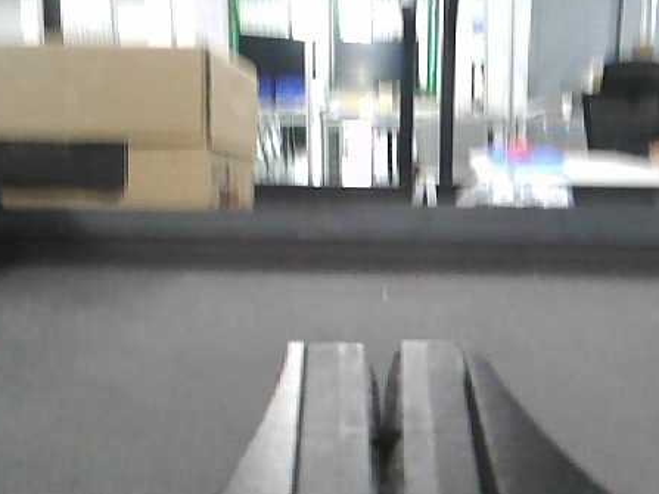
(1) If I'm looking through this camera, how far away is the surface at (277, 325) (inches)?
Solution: The camera is 29.2 inches from the surface at (277, 325).
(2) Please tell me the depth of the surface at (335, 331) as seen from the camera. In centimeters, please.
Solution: Estimated at 71.8 centimeters.
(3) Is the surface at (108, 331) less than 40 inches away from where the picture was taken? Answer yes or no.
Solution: Yes
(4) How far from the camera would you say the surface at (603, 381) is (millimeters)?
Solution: 590 millimeters or so.
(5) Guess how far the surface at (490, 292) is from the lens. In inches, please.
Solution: Approximately 32.6 inches.
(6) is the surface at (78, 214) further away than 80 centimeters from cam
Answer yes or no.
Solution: Yes
